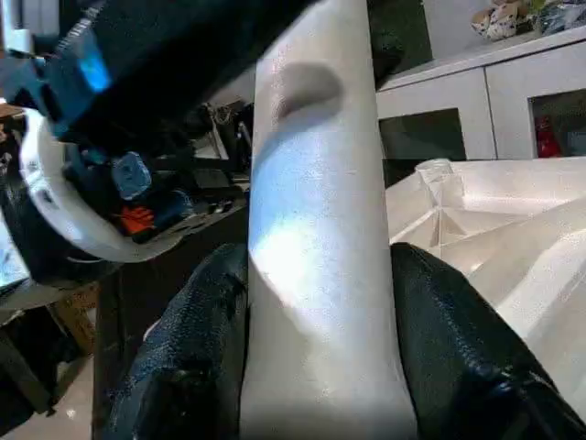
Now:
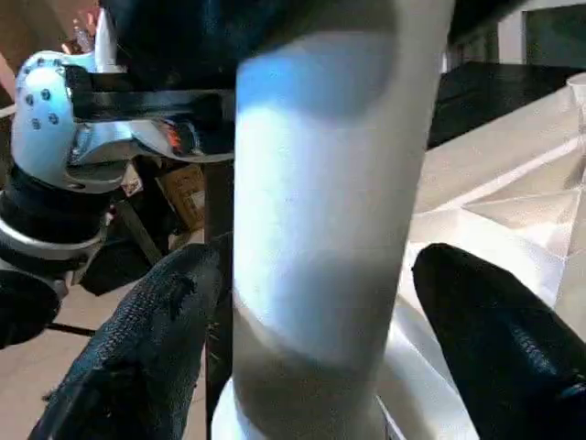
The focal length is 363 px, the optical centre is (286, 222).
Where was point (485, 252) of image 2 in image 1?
hidden
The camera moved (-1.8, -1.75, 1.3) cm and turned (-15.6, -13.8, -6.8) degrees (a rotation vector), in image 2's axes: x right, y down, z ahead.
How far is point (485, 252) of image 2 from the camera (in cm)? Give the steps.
Same point in image 1: hidden, so can't triangulate
Estimated depth ≈ 32.2 cm
